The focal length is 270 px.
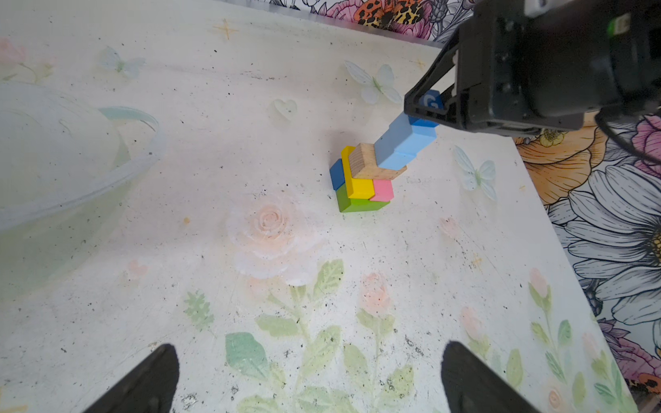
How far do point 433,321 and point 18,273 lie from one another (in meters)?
0.427

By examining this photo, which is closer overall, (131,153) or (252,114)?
(131,153)

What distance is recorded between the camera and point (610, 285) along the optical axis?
0.570 metres

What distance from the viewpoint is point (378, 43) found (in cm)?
52.1

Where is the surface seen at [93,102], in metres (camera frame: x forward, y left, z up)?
(0.266, 0.248, 0.101)

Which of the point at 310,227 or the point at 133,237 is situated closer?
the point at 133,237

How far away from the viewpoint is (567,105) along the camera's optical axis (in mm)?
161

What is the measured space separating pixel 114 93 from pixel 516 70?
0.363 m

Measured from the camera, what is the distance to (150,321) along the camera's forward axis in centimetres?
23.1

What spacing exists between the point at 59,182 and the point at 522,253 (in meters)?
0.644

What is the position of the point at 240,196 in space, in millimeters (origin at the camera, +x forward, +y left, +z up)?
(304, 104, 11)

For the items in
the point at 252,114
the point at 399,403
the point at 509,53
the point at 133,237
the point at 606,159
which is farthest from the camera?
the point at 606,159

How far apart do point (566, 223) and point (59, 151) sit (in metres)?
0.851

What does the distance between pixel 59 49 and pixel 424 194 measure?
0.486 m

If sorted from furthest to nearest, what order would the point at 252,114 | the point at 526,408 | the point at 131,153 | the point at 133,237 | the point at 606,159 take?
the point at 606,159, the point at 252,114, the point at 131,153, the point at 133,237, the point at 526,408

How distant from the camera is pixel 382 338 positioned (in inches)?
12.80

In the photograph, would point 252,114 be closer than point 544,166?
Yes

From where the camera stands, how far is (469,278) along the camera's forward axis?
42.0 centimetres

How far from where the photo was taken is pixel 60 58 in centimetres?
26.6

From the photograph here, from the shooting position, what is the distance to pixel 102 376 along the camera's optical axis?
0.673 feet

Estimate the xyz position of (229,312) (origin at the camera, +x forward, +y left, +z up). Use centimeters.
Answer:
(26.1, 10.0, -9.7)

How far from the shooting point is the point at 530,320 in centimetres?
44.9

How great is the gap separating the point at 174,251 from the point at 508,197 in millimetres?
561
